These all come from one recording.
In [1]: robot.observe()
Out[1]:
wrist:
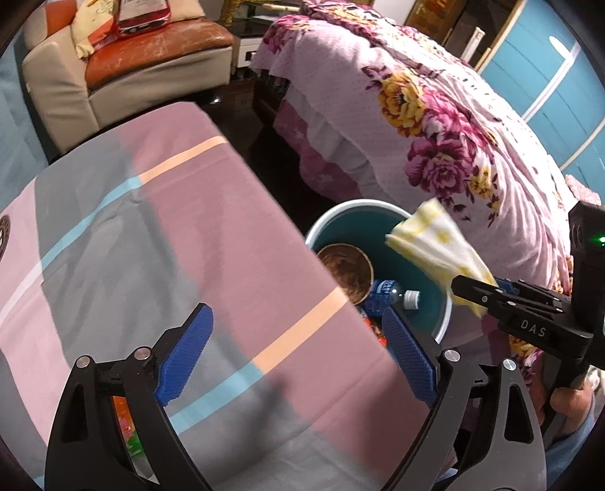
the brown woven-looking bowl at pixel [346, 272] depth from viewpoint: 37.6 cm
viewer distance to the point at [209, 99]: 96.0 cm
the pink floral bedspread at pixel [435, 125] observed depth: 29.2 cm
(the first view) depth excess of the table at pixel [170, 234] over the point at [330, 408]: 2.8 cm
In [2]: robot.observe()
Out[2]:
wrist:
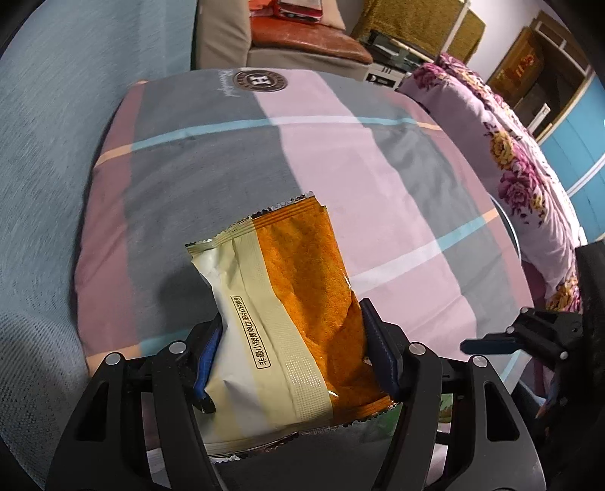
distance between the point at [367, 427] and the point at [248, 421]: 11.9 cm
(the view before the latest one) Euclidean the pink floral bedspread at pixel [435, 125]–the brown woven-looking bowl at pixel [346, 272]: 29.3 cm
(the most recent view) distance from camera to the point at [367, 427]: 12.8 cm
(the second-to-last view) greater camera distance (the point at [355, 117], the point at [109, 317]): The point at [355, 117]
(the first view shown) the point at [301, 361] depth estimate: 16.3 cm
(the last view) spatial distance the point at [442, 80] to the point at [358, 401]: 95.2 cm
